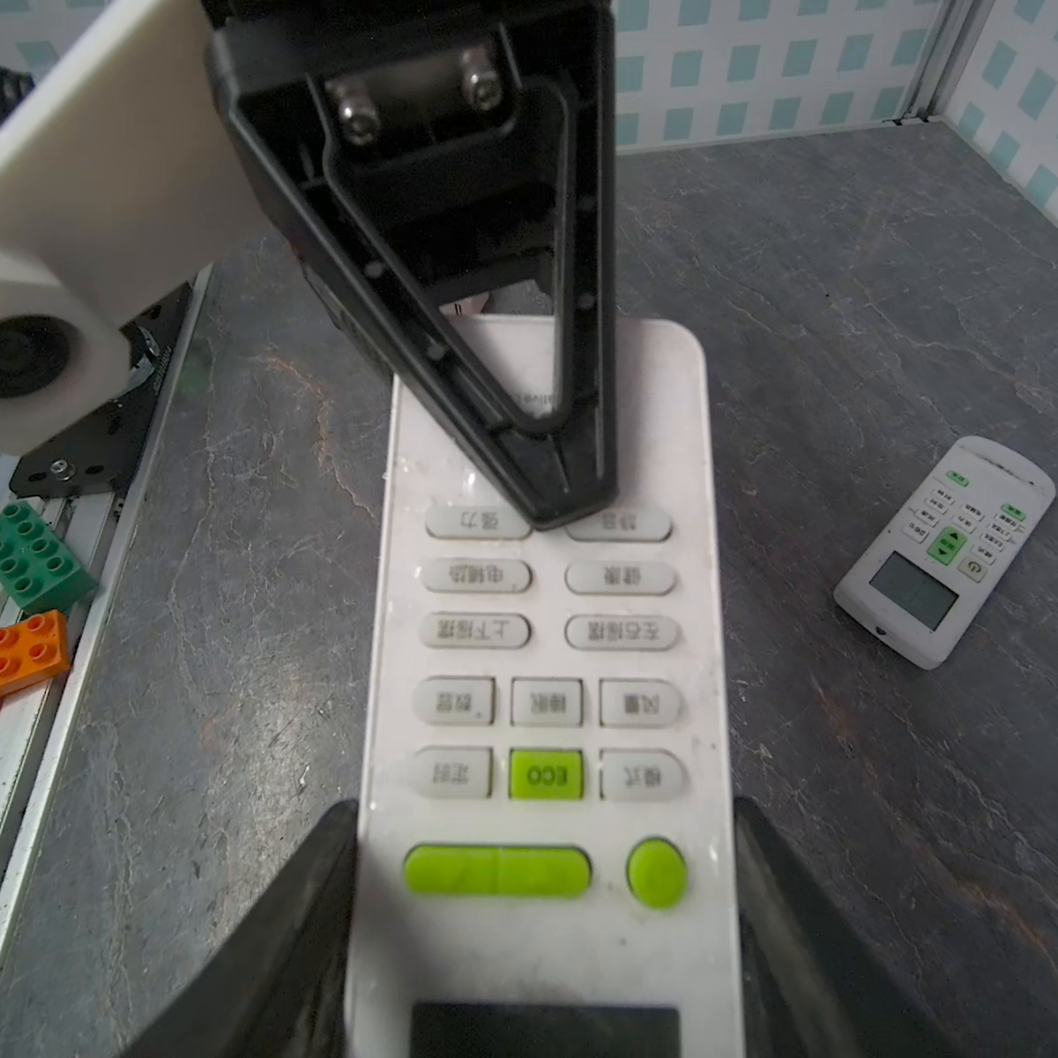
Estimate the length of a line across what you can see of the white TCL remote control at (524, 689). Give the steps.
Physical size ≈ 5.4 cm
Opposite edges: (370, 689), (725, 689)
Size in the image = 725 − 370 = 355 px
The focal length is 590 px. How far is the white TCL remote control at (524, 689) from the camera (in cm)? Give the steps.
Distance from the camera = focal length × physical size ÷ size in the image = 590 × 5.4 ÷ 355 = 9.0 cm
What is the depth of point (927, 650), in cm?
28.4
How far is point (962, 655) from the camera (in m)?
0.30
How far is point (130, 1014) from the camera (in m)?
0.23
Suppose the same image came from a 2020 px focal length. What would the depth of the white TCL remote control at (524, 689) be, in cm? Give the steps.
Distance from the camera = focal length × physical size ÷ size in the image = 2020 × 5.4 ÷ 355 = 30.7 cm
